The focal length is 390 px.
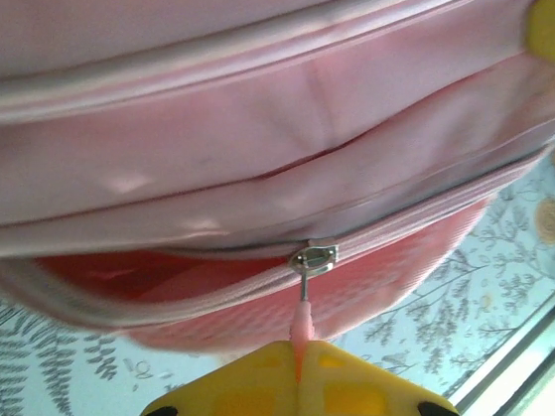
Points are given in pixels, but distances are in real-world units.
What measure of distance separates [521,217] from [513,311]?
0.07 meters

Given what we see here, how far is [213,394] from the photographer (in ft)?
0.22

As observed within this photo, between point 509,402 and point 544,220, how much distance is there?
0.14 metres

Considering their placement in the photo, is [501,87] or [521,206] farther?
[521,206]

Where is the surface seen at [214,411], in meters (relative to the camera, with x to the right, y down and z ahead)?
(-0.011, 0.036, 0.067)

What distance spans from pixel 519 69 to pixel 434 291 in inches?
6.68

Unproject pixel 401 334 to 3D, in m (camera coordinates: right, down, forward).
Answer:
(0.080, 0.081, 0.243)

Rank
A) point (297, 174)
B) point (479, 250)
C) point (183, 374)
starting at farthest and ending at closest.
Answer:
point (479, 250), point (183, 374), point (297, 174)

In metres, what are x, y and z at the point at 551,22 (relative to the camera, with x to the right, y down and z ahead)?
(0.083, -0.056, 0.115)

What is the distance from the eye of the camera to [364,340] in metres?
0.23

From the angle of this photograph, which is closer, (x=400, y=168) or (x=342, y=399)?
(x=342, y=399)

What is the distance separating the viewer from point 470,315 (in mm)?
267

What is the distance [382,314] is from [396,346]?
0.078ft

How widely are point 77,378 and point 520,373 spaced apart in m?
0.30

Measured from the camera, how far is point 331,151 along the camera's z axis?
0.11m

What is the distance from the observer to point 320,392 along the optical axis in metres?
0.07

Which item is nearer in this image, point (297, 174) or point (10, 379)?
point (297, 174)

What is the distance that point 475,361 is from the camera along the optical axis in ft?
0.87

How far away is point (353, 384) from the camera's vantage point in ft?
0.23

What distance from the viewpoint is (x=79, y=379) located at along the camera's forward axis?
0.17 meters

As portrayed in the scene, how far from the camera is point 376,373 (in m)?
0.07

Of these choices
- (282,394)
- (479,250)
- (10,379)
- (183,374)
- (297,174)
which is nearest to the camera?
(282,394)
